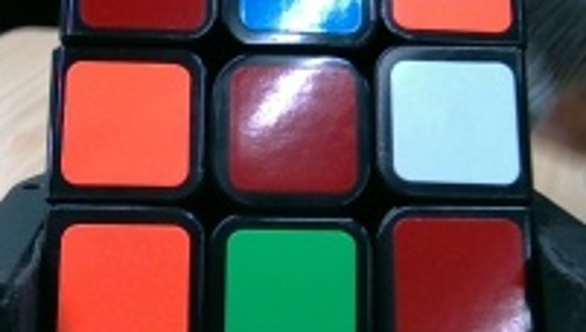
1. What is the distance between the camera and the spot at pixel column 520, row 266? In cm, please.
8.6 centimeters
2. Tell me how far it is between the spot at pixel column 240, row 295 and the spot at pixel column 287, row 53. In cm, please.
3.3 centimeters
3. Distance between the spot at pixel column 520, row 266 and the spot at pixel column 86, row 313 please
In cm, please.
5.6 centimeters
4. How far off is the spot at pixel column 164, row 219 from whoever took this picture? In cm, please.
8.1 centimeters
5. Give me the range from the camera to the spot at pixel column 354, row 266. In cm, please.
8.4 centimeters
6. Please give distance of the spot at pixel column 164, row 219 from the spot at pixel column 424, row 91. In cm, please.
3.8 centimeters
